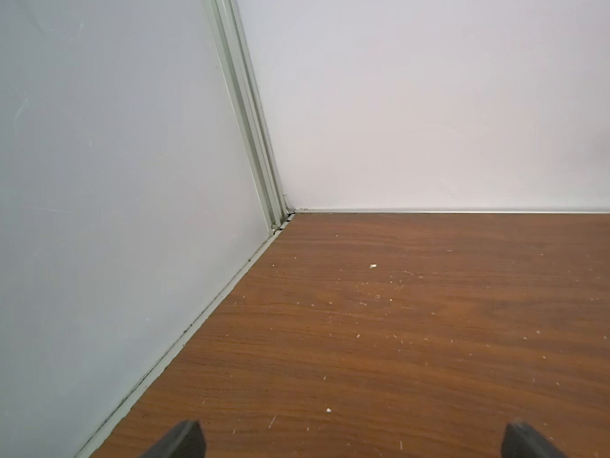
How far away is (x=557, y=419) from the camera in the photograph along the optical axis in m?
0.166

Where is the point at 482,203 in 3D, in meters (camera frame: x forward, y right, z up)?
(0.410, 0.263, 0.035)

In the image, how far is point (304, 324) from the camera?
297 millimetres

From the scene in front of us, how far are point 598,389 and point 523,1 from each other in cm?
36.8

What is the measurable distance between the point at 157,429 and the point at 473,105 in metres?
0.459

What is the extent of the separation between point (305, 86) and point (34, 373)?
409 millimetres

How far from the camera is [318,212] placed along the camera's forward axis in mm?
501

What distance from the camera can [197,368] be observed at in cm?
28.3

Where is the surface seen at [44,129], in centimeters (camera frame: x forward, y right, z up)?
(28.1, -20.1, 7.2)

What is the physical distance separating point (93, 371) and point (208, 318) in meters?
0.100

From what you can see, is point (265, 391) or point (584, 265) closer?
point (265, 391)

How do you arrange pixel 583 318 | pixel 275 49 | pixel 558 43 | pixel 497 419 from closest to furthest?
1. pixel 497 419
2. pixel 583 318
3. pixel 558 43
4. pixel 275 49

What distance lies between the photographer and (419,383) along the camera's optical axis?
0.213m

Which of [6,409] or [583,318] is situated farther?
[6,409]

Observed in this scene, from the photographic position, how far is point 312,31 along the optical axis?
0.417m

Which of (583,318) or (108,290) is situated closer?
(583,318)

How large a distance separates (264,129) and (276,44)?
4.35 inches

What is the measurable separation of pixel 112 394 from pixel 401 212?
394 millimetres

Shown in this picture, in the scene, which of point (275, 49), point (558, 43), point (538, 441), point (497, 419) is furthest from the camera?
point (275, 49)

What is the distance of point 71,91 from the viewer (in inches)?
11.78

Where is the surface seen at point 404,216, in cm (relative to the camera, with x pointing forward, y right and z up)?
(43.3, 15.1, 1.6)

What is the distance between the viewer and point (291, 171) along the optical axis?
52.1 centimetres

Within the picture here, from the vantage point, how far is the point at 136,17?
13.90 inches
